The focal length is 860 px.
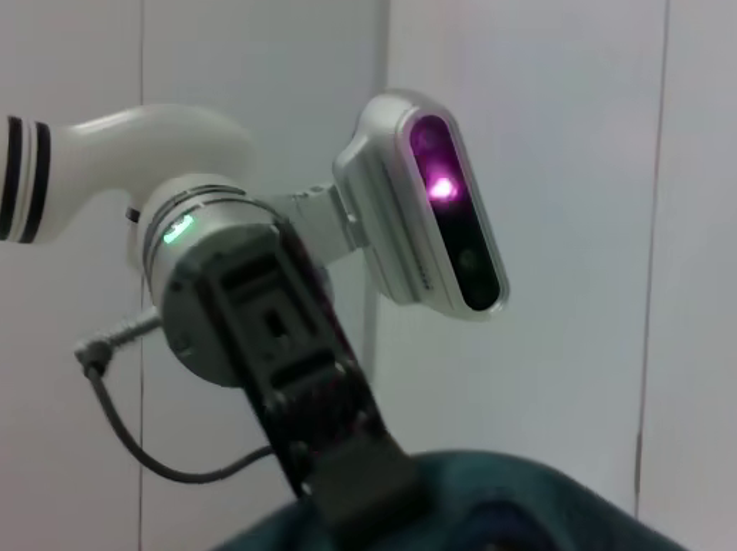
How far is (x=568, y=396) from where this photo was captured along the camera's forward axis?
74.8 centimetres

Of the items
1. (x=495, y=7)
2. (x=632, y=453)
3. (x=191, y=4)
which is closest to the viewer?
(x=632, y=453)

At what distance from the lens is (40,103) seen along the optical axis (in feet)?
4.632

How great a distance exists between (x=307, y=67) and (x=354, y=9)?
12.5cm

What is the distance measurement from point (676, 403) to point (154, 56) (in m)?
1.095

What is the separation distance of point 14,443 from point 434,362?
79.8 centimetres

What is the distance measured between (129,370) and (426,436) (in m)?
0.607

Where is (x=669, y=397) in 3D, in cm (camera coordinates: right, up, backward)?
(21.6, -8.8, -61.4)

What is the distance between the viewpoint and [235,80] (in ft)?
4.758

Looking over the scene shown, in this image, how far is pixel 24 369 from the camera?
56.94 inches

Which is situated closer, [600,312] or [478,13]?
[600,312]

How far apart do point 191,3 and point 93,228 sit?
40.1cm

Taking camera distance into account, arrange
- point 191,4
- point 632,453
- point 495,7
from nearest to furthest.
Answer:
point 632,453
point 495,7
point 191,4

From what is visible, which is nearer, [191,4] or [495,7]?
[495,7]

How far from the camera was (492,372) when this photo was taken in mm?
895

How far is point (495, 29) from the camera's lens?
0.879m

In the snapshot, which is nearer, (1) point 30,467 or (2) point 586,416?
(2) point 586,416

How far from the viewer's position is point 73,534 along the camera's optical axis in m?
1.488

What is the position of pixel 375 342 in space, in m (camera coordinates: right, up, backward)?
(0.012, -0.115, -1.474)

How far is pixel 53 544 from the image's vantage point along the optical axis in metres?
1.486

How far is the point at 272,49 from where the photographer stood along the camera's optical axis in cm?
145.3

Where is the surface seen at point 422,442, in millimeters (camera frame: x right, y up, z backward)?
(71, -218, -1122)

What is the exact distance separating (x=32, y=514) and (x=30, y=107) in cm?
67.7
